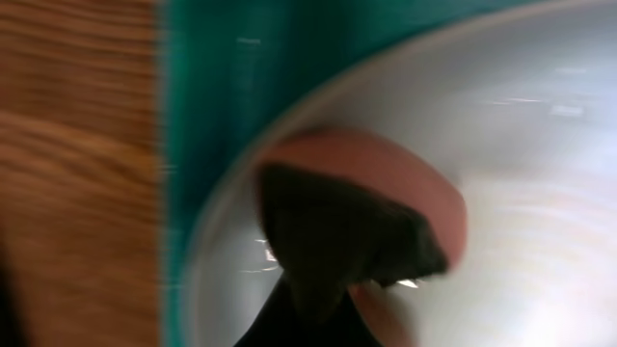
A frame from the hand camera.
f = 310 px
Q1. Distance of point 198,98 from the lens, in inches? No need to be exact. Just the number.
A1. 4

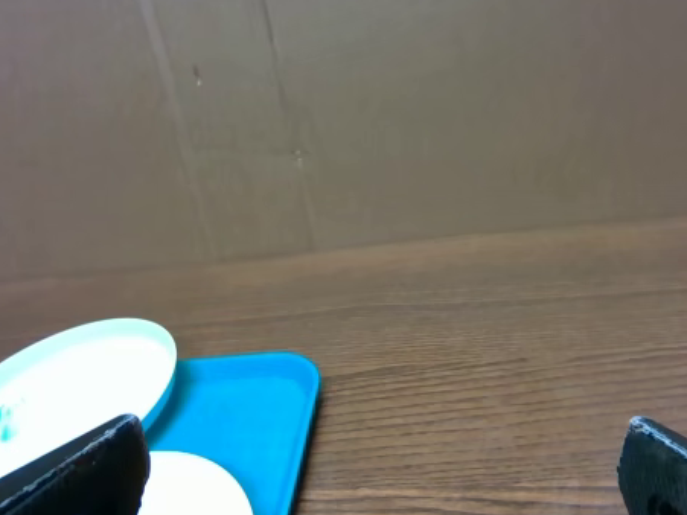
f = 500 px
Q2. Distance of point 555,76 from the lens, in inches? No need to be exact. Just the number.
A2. 21

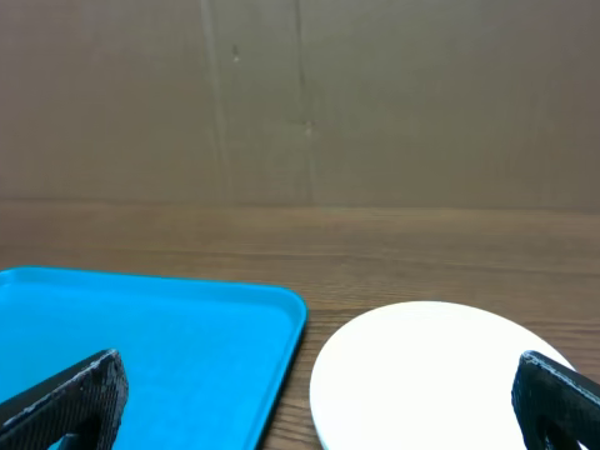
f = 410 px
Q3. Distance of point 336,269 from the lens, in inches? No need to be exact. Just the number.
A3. 19

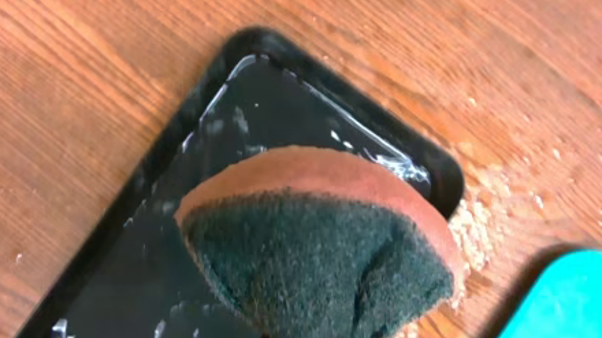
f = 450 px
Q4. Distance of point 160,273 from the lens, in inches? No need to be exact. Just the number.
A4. 12

